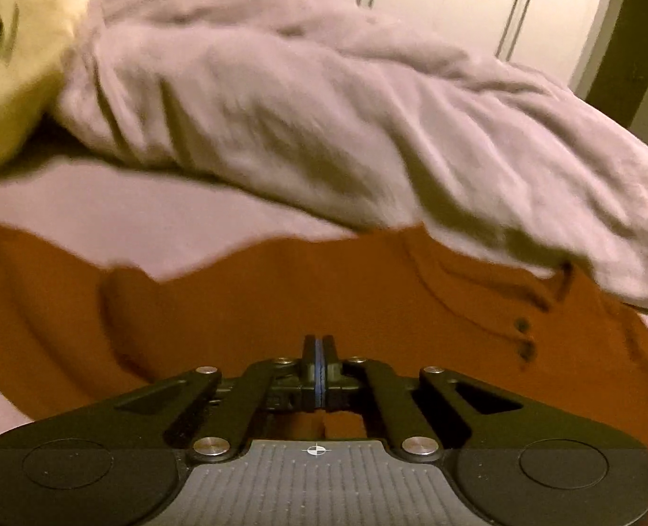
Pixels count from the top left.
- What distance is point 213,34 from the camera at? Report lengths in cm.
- 30.5 centimeters
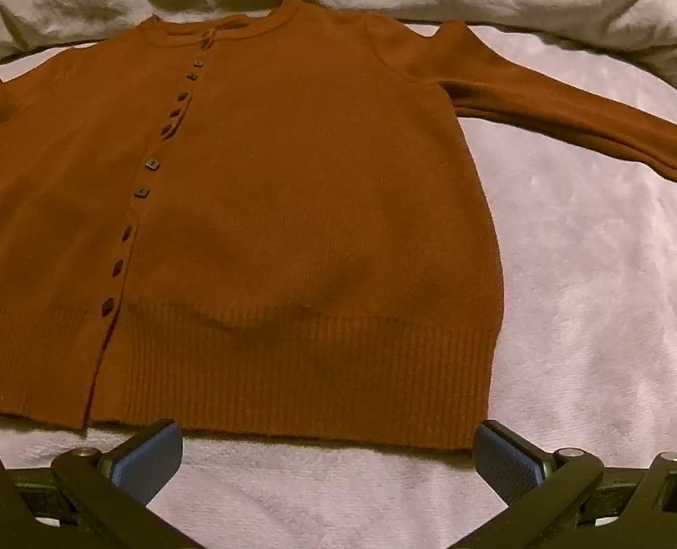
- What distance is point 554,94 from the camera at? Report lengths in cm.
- 41.5 centimeters
